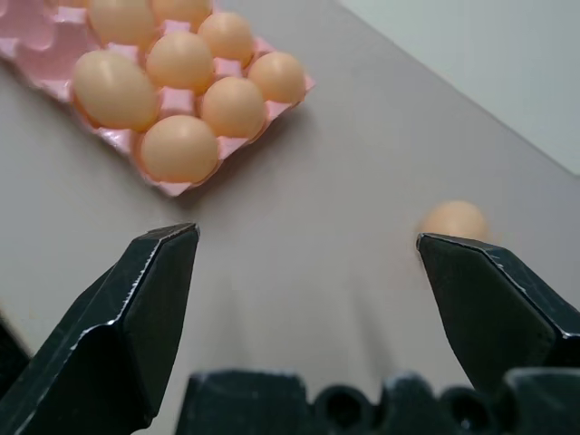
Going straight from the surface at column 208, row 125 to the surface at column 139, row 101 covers 4.0 cm.
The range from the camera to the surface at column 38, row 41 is 23.9 cm.
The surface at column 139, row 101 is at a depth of 19.4 cm.
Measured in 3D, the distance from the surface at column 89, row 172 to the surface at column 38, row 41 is 10.8 cm.
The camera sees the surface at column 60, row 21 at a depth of 22.0 cm.
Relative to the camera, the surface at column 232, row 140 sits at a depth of 21.1 cm.
